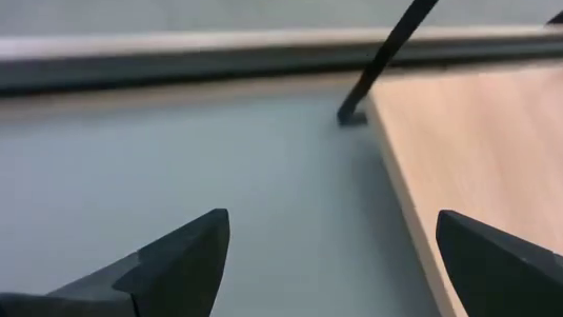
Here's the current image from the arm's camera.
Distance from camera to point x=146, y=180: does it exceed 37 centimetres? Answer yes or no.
no

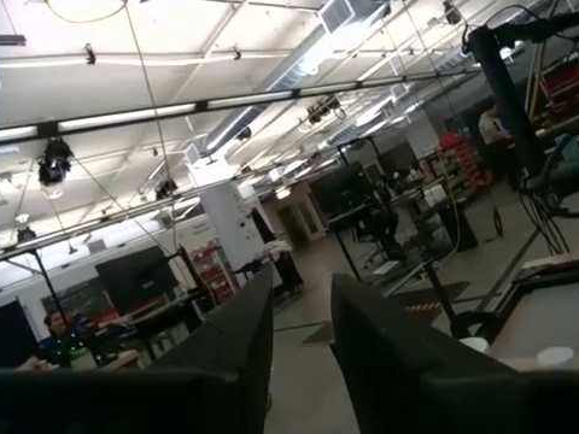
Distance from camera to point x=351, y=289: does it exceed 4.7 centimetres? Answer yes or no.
yes

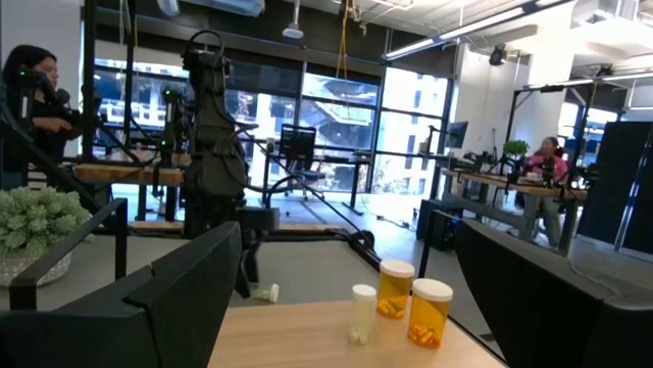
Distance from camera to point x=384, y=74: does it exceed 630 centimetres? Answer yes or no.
no

